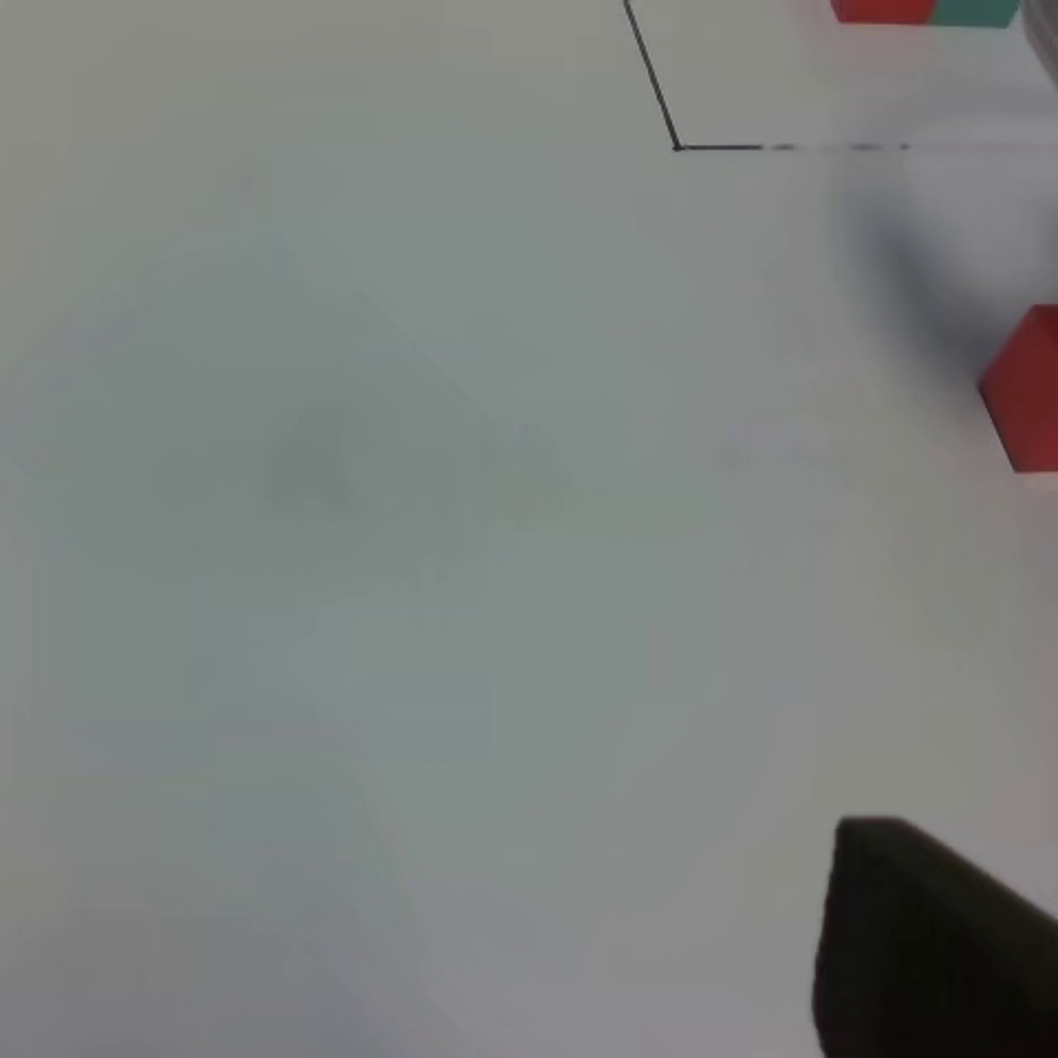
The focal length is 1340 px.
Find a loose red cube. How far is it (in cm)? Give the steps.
Location: (1023, 393)
Edge pixels: (1018, 322), (1018, 472)
Size in the image = 472 - 322 = 150 px
True size ~ 4.9 cm
Distance = focal length * true size / size in the image = 1340 * 4.9 / 150 = 43.8 cm
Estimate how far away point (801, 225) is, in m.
0.50
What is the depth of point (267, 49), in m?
0.54
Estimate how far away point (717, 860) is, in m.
0.36
